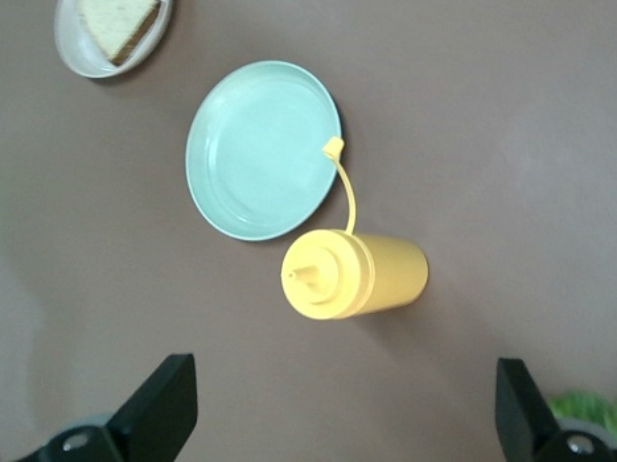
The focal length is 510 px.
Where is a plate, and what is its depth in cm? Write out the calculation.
Pixel: (259, 172)
Edges: (263, 62), (263, 239)
Span in the image = 239 − 62 = 177 px
True span ≈ 19.7 cm
Distance = focal length × true span / span in the image = 510 × 19.7 / 177 = 56.8 cm
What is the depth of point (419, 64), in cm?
52.8
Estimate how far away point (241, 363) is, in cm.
55.0
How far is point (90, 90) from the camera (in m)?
0.702
